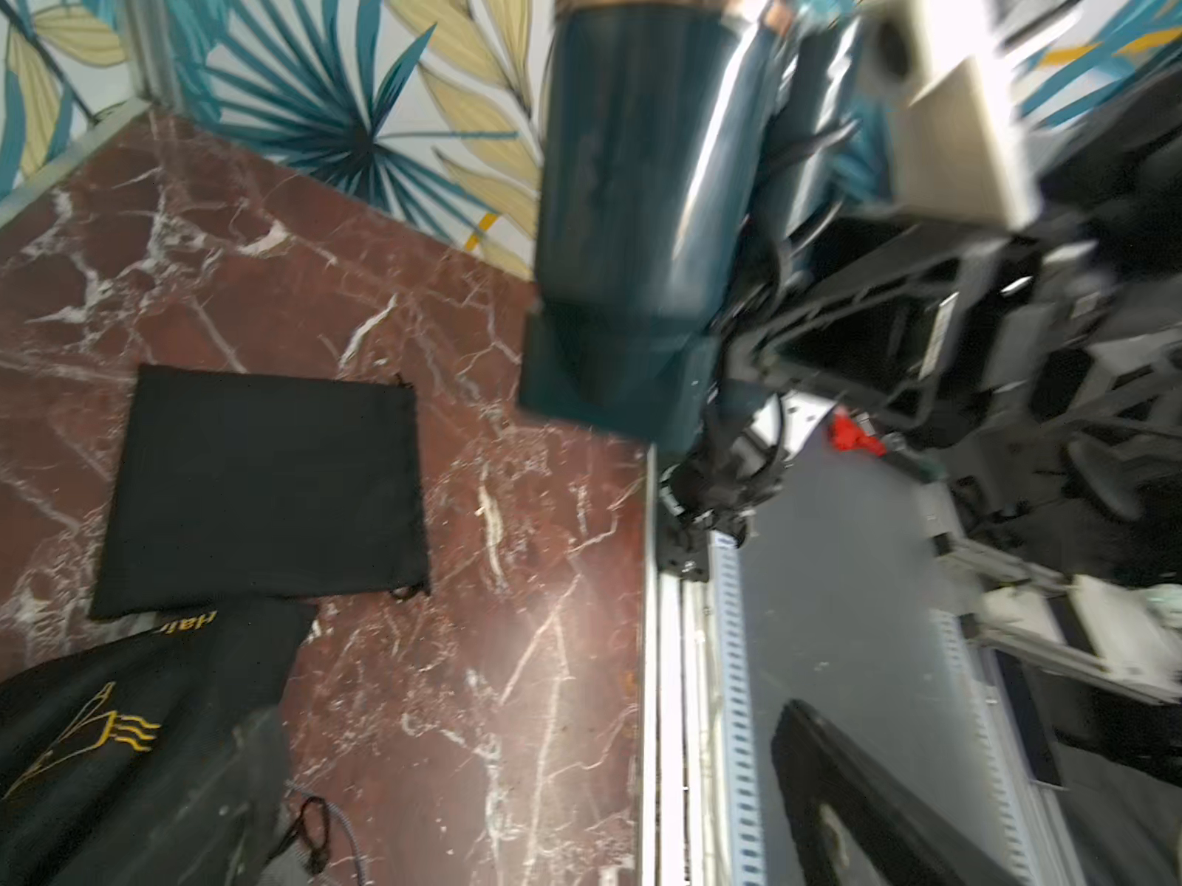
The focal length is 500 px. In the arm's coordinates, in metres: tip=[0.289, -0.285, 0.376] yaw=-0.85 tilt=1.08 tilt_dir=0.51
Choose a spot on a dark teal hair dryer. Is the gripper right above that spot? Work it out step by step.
Dark teal hair dryer: at (667, 71)
Spot straight below the gripper: (356, 768)
Error right in the image ≈ 0.013 m
Error up in the image ≈ 0.132 m
Image right, in the arm's axes = (cos(yaw), sin(yaw)) = (cos(-0.85), sin(-0.85)) = (0.660, -0.751)
Image up, in the arm's axes = (-sin(yaw), cos(yaw)) = (0.751, 0.660)
Move = error right × image right + error up × image up = 0.013 × (0.660, -0.751) + 0.132 × (0.751, 0.660) = (0.108, 0.077) m
Goal = tip + move = (0.289, -0.285) + (0.108, 0.077) = (0.397, -0.208) m
Length of the move = √(0.108² + 0.077²) = 0.133 m
Lined up (within 0.02 m)? 0.133 ≥ 0.02, so no
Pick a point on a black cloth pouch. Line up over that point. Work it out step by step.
Black cloth pouch: at (268, 496)
Spot straight below the gripper: (356, 768)
Error right in the image ≈ -0.113 m
Error up in the image ≈ 0.194 m
Image right, in the arm's axes = (cos(yaw), sin(yaw)) = (cos(-0.85), sin(-0.85)) = (0.660, -0.751)
Image up, in the arm's axes = (-sin(yaw), cos(yaw)) = (0.751, 0.660)
Move = error right × image right + error up × image up = -0.113 × (0.660, -0.751) + 0.194 × (0.751, 0.660) = (0.071, 0.213) m
Goal = tip + move = (0.289, -0.285) + (0.071, 0.213) = (0.360, -0.072) m
Length of the move = √(0.071² + 0.213²) = 0.225 m
Lined up before moving (within 0.02 m)? 0.225 ≥ 0.02, so no
